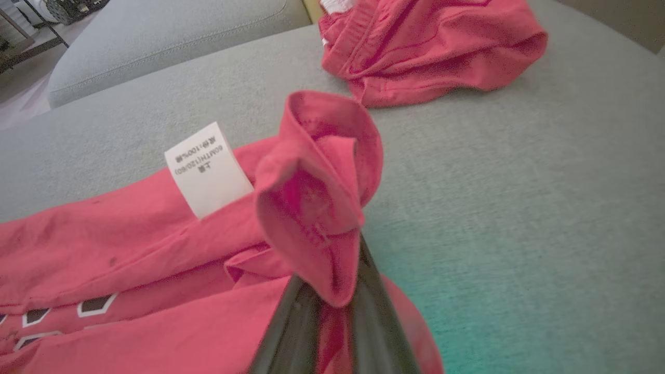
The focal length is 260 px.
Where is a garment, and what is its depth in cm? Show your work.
Pixel: (412, 48)
Edge pixels: (324, 53), (543, 53)
Apparent size = 543 - 324 = 219 px
Physical size ≈ 14.3 cm
Distance from the camera = focal length × physical size / apparent size = 260 × 14.3 / 219 = 17.0 cm
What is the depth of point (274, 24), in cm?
46.6
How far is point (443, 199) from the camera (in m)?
0.145
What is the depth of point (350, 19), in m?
0.170
